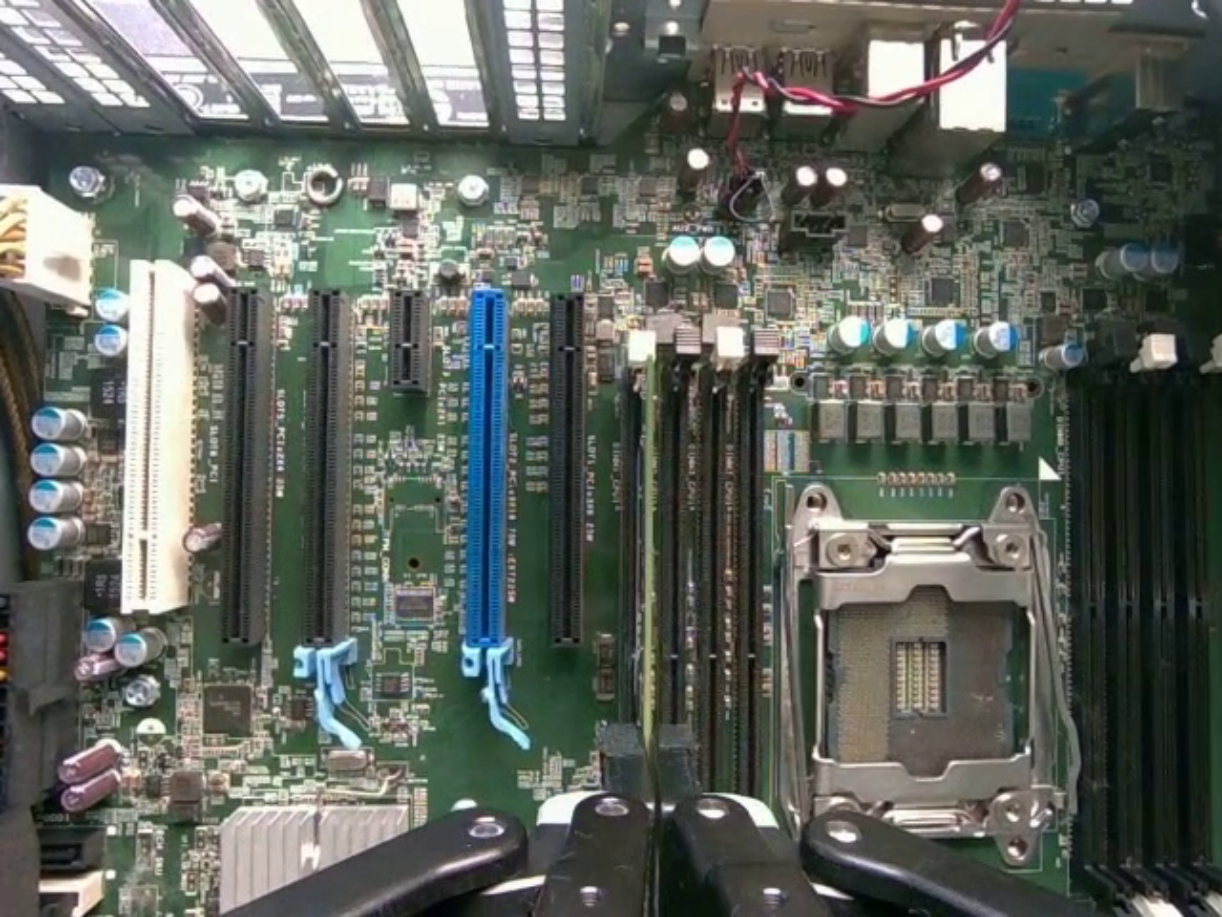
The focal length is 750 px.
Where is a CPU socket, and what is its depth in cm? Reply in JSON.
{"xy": [917, 660], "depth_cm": 20.2}
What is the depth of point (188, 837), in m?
0.192
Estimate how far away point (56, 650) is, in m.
0.179
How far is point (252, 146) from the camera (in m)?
0.200
